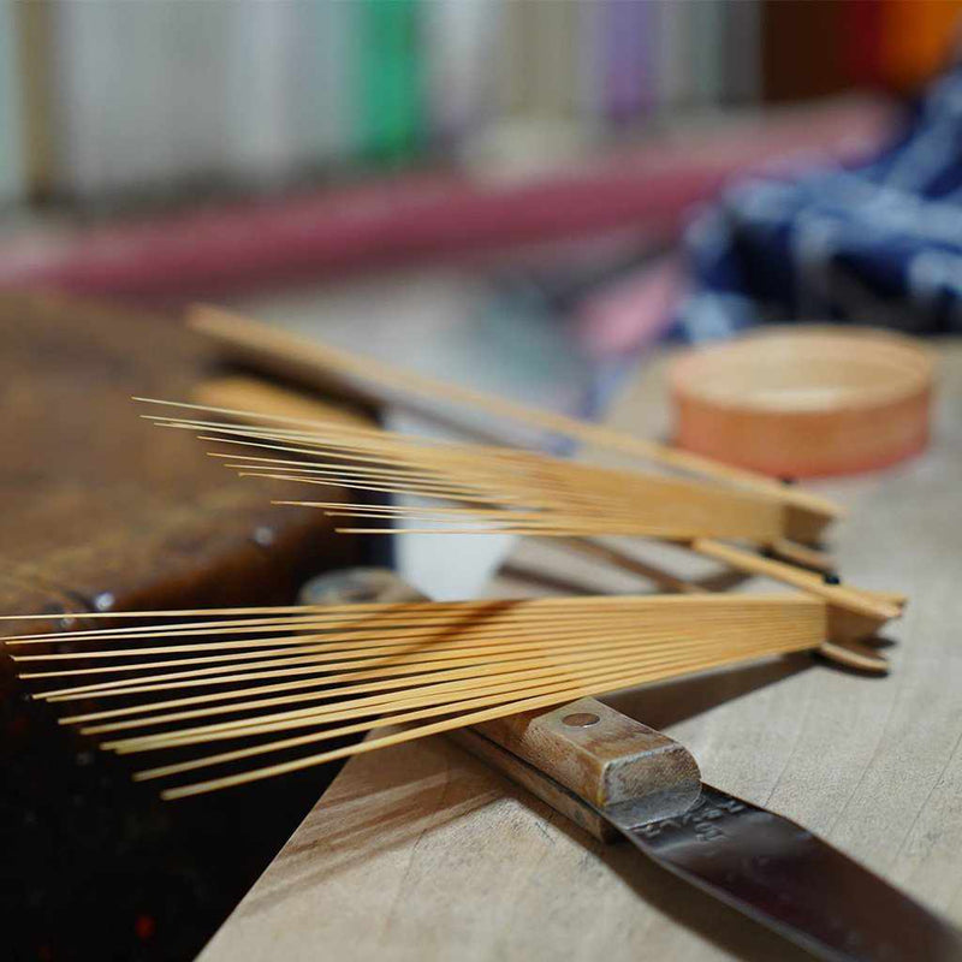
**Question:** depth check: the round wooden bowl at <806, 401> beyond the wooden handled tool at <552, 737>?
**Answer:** Yep

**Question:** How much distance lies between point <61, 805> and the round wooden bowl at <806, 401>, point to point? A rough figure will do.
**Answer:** Roughly 34 centimeters

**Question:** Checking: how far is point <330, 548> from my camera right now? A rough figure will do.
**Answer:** Roughly 61 centimeters

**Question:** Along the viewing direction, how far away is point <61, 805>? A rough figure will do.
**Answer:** Roughly 52 centimeters

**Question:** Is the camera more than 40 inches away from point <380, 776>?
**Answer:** Nope

